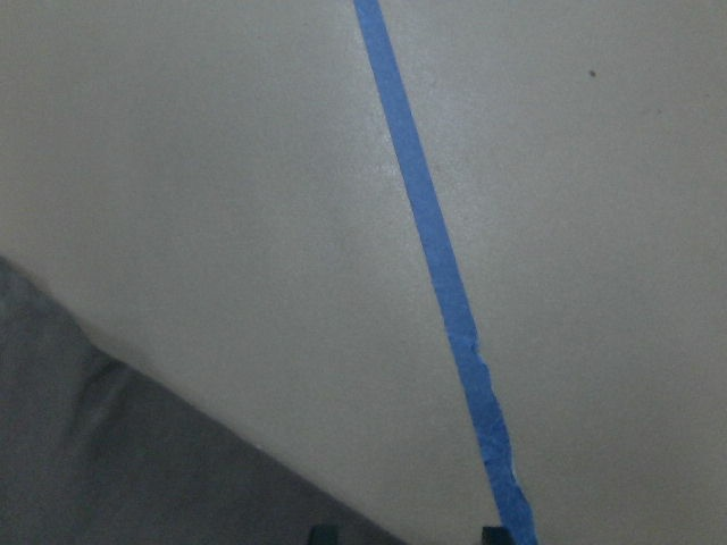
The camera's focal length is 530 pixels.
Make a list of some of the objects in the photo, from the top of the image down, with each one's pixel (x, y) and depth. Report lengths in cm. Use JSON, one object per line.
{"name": "blue tape strip", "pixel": [485, 411], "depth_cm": 17.2}
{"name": "dark gray cloth", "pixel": [93, 450], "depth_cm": 18.0}

